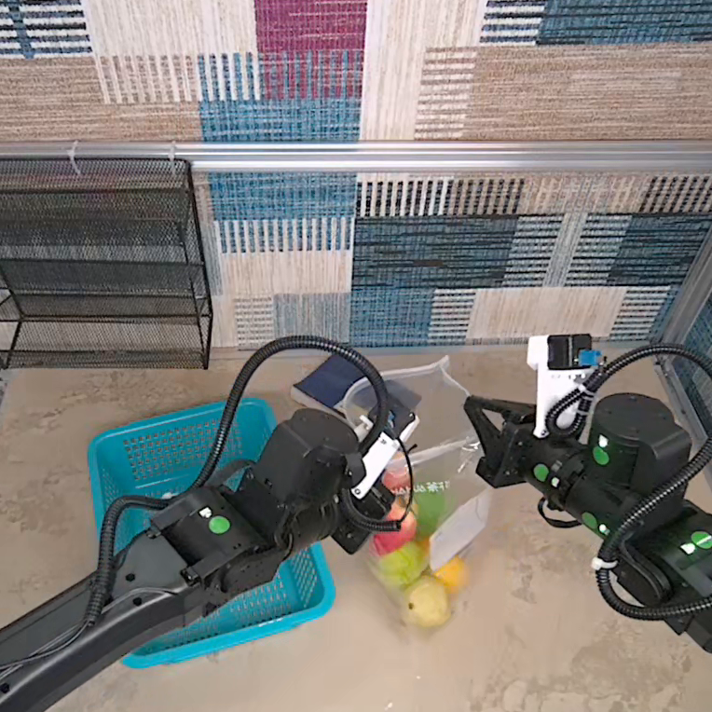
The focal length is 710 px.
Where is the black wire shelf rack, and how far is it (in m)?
(101, 262), 1.117 m
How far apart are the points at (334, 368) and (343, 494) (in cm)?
60.8
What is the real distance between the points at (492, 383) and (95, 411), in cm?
66.1
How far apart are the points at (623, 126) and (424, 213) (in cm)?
28.7
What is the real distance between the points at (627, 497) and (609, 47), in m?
0.623
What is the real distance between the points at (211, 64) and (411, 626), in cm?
73.5
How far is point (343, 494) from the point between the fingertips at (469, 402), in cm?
18.6
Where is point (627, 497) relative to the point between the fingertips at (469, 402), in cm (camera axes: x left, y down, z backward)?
-8.1, 7.9, 17.8
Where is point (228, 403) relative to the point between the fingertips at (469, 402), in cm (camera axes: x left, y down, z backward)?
23.3, 0.5, 13.3
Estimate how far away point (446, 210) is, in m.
1.064
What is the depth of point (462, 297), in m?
1.190
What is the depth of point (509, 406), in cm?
65.7
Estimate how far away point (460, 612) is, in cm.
92.7
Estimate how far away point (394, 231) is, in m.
1.089
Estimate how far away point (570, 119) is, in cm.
94.4
